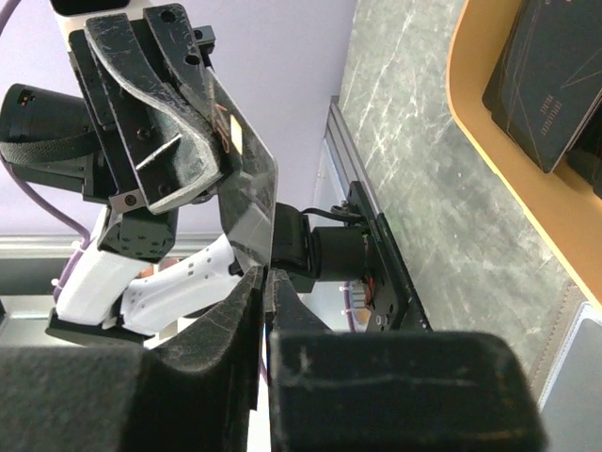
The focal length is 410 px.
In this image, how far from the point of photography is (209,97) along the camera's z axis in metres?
0.17

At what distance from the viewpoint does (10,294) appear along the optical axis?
92.4 cm

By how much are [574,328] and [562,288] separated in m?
0.03

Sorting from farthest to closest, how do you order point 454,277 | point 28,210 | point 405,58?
point 28,210, point 405,58, point 454,277

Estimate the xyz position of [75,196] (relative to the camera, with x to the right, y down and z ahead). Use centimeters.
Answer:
(-39.2, -5.1, 69.0)

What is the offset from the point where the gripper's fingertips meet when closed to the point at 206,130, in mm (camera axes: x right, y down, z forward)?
(-23, -53, 0)

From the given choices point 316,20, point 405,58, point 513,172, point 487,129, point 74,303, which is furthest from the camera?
point 316,20

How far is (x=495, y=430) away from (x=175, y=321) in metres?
0.51

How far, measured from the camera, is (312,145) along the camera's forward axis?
0.71 meters

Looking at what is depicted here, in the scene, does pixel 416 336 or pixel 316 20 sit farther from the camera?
pixel 316 20

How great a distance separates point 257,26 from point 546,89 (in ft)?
1.53

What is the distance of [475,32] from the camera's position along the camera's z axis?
0.22m

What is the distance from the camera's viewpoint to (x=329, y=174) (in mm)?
665

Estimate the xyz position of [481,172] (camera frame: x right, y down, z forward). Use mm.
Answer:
(119, -35, 274)

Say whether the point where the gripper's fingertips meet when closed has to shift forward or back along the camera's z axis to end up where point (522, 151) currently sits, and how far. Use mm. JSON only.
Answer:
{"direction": "forward", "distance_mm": 49}

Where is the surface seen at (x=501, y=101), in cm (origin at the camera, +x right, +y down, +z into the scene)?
(10.2, -6.3, 21.0)

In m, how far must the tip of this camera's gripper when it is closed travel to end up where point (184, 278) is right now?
0.33

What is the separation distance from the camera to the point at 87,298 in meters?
0.43

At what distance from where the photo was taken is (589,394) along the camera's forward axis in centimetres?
17.2

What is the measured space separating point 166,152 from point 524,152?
0.17 m

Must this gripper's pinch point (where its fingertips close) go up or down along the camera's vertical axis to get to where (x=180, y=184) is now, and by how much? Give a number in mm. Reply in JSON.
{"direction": "up", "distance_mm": 38}

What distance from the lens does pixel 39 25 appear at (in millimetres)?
522

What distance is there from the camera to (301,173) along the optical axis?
74.2cm

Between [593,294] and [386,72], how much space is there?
351 millimetres

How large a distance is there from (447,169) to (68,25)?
26.7 cm

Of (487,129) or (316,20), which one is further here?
(316,20)

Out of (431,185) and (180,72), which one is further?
(431,185)
